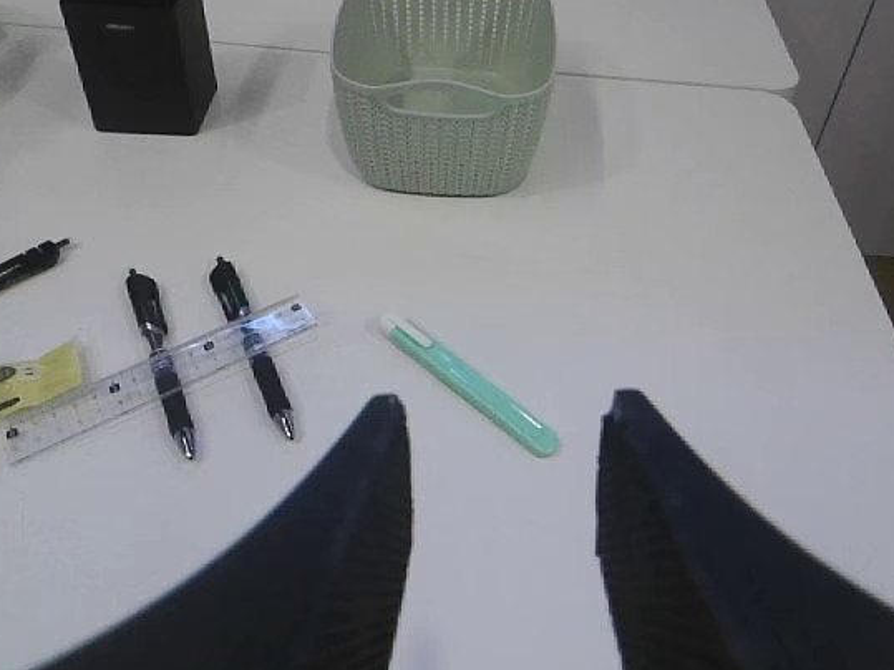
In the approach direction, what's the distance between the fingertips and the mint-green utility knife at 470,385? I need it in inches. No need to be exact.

Something like 11 in.

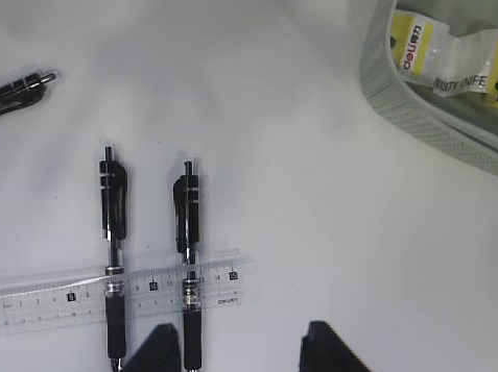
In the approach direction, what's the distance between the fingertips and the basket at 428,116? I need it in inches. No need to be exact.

Something like 6 in.

